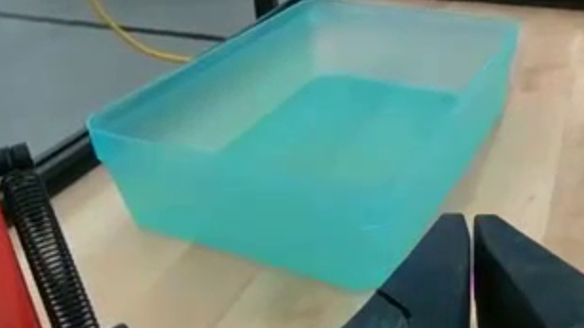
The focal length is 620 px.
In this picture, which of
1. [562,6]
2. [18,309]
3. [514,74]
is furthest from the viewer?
[562,6]

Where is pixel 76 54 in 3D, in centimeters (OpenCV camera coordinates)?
(-95.9, -50.7, 300.5)

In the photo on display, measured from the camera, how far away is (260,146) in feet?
1.47

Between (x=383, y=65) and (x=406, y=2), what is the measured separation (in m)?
0.22

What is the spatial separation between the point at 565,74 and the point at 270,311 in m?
0.34

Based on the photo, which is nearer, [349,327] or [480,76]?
[349,327]

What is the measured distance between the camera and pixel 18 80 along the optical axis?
279.7 centimetres

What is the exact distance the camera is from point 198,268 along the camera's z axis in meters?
0.35

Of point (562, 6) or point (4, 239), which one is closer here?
point (4, 239)

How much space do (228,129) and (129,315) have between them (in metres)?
0.17

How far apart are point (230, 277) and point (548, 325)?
28.0 centimetres

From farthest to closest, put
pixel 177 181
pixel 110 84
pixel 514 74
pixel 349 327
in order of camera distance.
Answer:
pixel 110 84 → pixel 514 74 → pixel 177 181 → pixel 349 327

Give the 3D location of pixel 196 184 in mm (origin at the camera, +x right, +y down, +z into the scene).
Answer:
(-47, 10, 329)

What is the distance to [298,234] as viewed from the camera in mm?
311

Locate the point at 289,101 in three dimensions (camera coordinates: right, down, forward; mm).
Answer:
(-1, -51, 505)

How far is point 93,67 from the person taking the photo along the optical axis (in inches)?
112.17

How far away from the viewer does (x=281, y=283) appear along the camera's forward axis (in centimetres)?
32.7

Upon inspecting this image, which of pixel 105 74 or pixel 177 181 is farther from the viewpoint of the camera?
pixel 105 74

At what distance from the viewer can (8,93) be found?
2.69m

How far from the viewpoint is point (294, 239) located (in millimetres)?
315

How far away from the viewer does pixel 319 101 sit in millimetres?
500

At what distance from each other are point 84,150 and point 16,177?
0.27 m

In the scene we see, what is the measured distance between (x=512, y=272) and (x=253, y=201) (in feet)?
0.79
